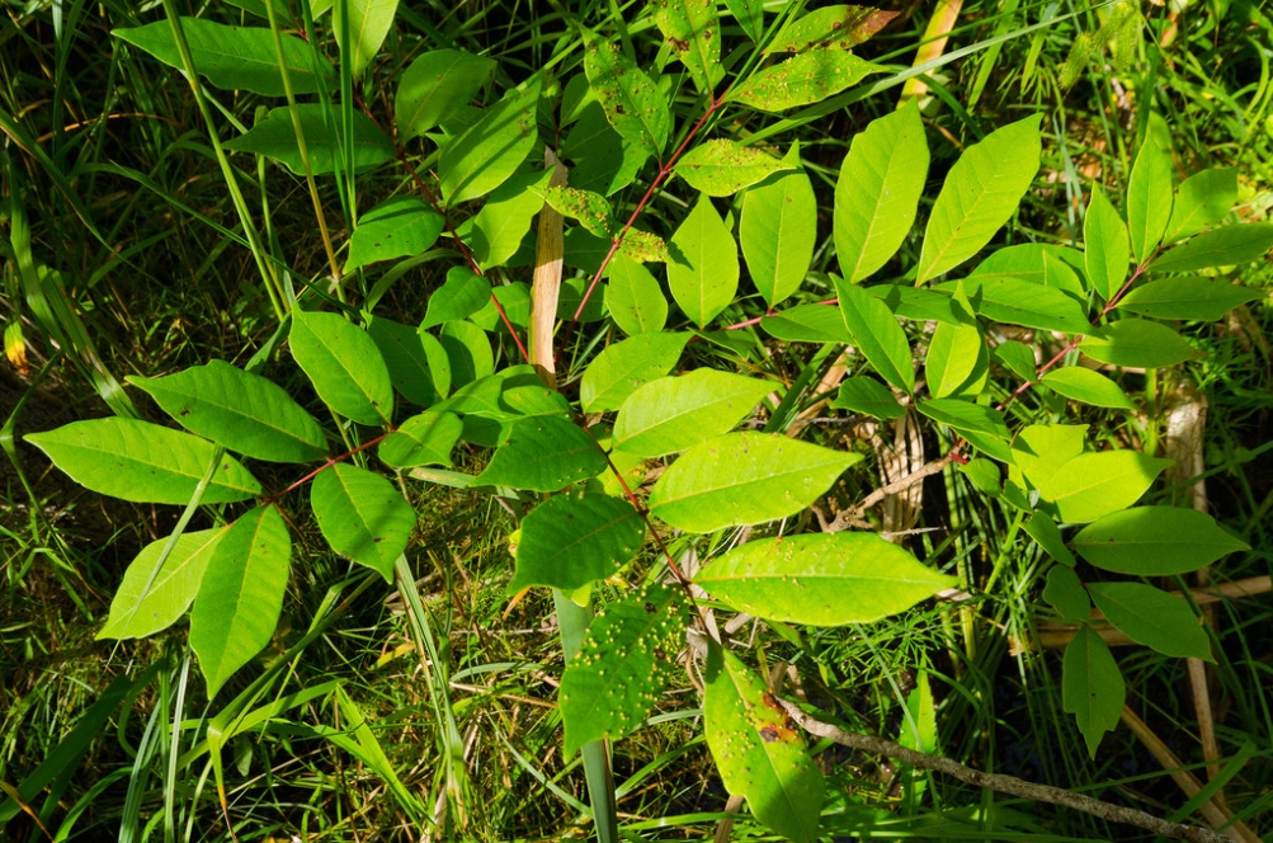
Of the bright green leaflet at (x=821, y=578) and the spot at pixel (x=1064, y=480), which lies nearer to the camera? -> bright green leaflet at (x=821, y=578)
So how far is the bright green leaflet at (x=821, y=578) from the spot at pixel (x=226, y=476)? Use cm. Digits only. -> 20.8
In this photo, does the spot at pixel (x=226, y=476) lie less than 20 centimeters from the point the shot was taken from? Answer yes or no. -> no
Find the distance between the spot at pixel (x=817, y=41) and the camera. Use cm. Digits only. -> 43.9
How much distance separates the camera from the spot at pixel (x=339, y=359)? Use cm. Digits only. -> 41.4
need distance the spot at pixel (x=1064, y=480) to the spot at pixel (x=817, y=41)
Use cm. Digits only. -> 19.6
